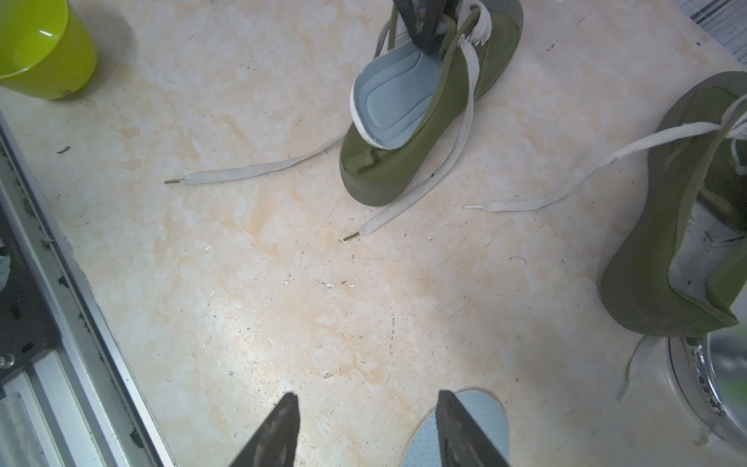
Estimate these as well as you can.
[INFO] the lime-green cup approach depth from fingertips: 255 millimeters
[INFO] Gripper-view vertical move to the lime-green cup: up
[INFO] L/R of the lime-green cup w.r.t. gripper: left
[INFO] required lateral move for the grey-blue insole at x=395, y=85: right
